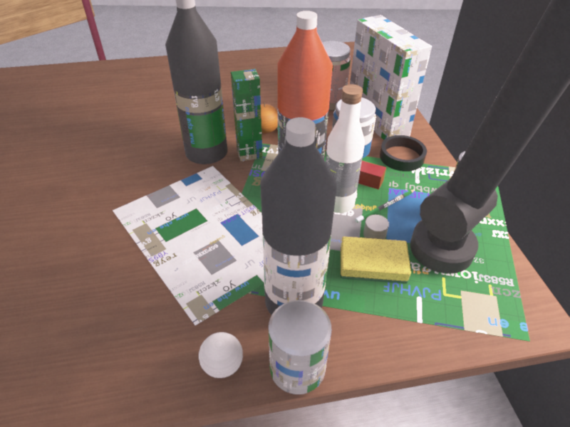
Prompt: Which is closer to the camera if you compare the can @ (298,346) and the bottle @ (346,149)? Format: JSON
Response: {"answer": "can"}

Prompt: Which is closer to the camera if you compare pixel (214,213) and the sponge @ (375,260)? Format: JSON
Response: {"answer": "sponge @ (375,260)"}

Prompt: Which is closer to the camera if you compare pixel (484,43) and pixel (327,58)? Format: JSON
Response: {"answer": "pixel (327,58)"}

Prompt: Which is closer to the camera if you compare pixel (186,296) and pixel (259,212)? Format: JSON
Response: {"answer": "pixel (186,296)"}

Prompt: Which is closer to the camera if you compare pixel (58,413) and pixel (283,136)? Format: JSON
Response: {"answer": "pixel (58,413)"}

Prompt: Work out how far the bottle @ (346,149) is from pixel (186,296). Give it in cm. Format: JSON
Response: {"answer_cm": 33.8}

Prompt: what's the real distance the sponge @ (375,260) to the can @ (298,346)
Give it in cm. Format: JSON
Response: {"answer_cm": 24.4}

